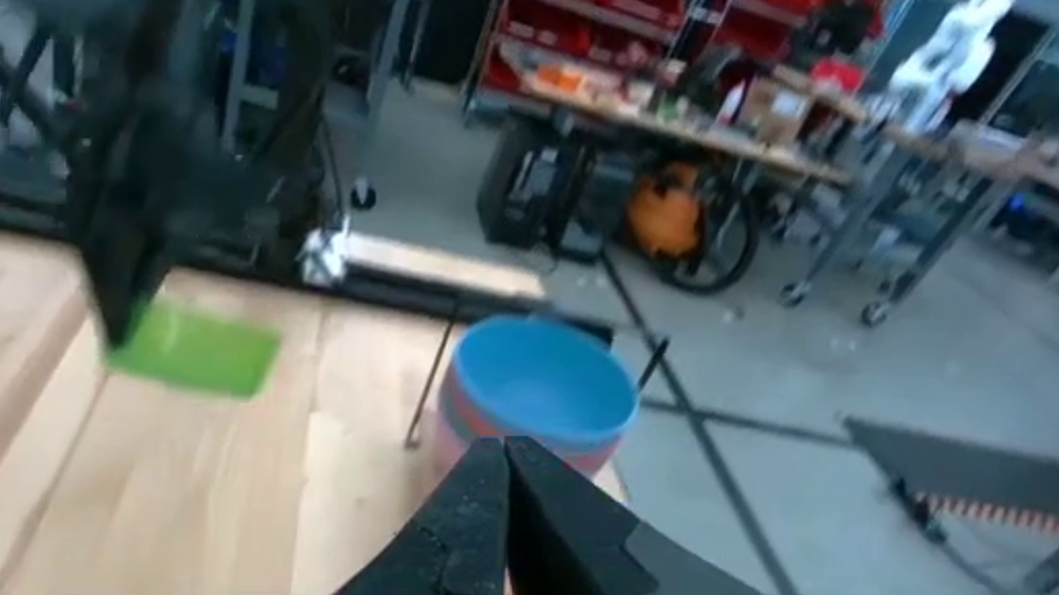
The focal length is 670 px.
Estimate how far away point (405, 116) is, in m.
4.391
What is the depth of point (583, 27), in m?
4.260
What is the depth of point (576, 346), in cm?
57.1
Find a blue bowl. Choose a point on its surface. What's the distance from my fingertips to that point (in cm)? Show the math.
Where the fingertips would meet: pixel (497, 463), depth ≈ 10.9 cm
Blue bowl: pixel (546, 385), depth ≈ 58.1 cm
Ahead = object depth - fingertip depth = 58.1 - 10.9 = 47.2 cm
Right of the fingertips ≈ 8.8 cm
Down from the fingertips ≈ 1.2 cm
Total distance = sqrt(ahead^2 + right^2 + down^2) = sqrt(47.2^2 + 8.8^2 + 1.2^2) = 48.0 cm
